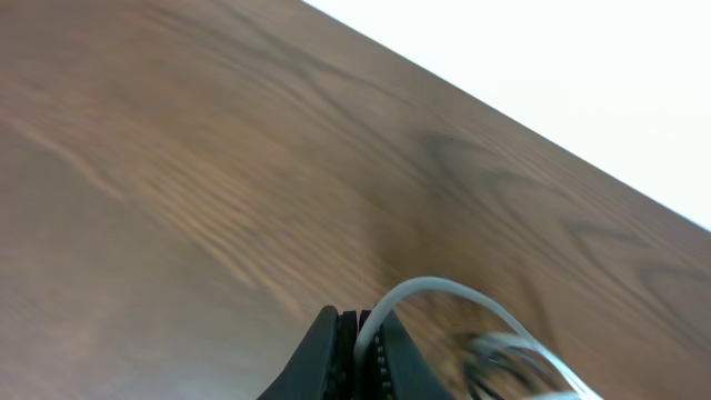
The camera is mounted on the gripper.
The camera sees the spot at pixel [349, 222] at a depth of 38.3 centimetres.
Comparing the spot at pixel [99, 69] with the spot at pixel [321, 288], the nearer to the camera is the spot at pixel [321, 288].
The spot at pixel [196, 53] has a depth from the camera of 44.2 centimetres.
